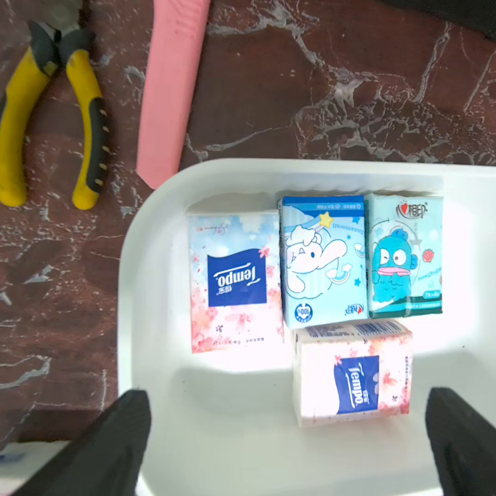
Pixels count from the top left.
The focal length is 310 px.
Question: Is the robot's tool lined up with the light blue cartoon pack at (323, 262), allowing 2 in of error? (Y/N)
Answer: Y

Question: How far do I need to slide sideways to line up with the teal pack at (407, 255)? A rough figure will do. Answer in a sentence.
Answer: The left/right displacement of the teal pack at (407, 255) relative to the tool tip is 8 cm right.

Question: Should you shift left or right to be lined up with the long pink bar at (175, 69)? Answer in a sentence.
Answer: For alignment with the long pink bar at (175, 69), the direction of travel is left.

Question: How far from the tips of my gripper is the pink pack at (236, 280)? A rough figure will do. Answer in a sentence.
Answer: From the end effector fingertips to the pink pack at (236, 280) it is 9 cm.

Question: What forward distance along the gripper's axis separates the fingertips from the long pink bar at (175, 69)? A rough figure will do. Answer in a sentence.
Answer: The approach depth from the fingertips to the long pink bar at (175, 69) is about 15 cm.

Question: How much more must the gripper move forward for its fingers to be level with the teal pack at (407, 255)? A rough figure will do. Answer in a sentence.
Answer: In the gripper's forward direction, the gap from the tips to the teal pack at (407, 255) measures 11 cm.

